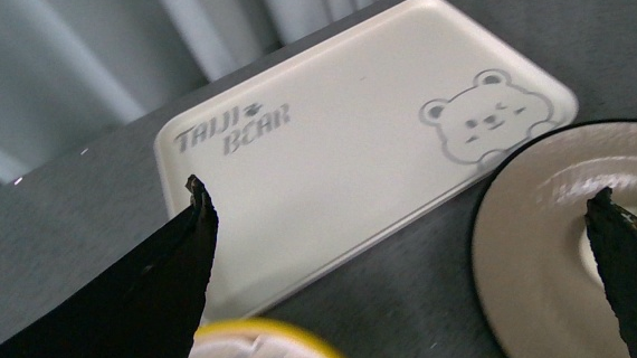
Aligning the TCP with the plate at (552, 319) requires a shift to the right.
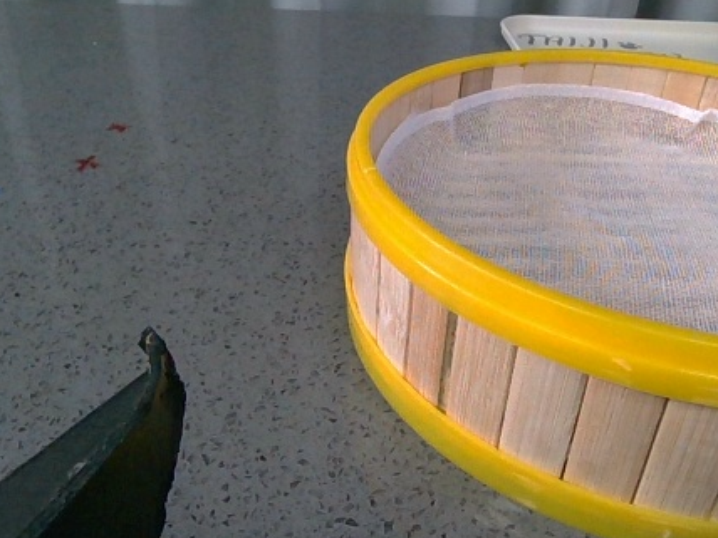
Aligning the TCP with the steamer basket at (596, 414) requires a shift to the right.
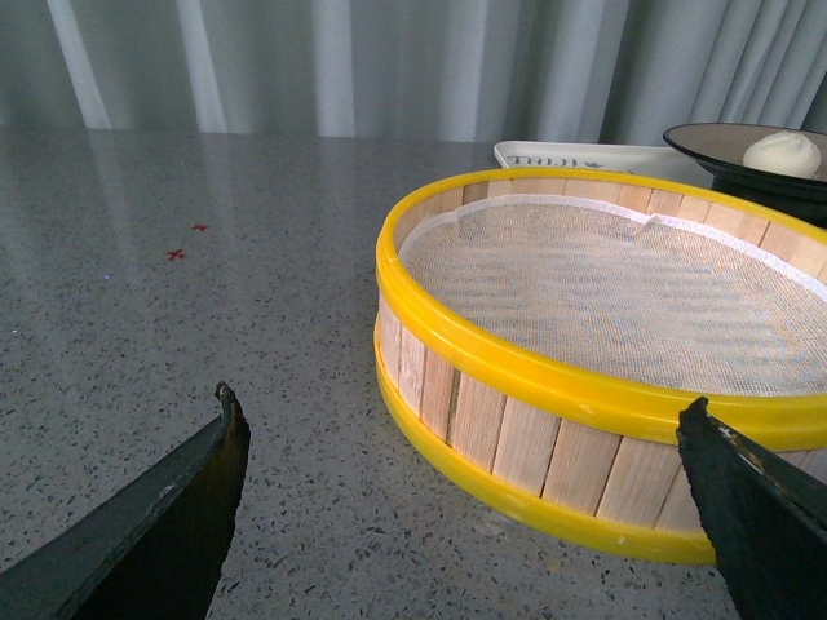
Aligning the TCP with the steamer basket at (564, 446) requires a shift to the right.
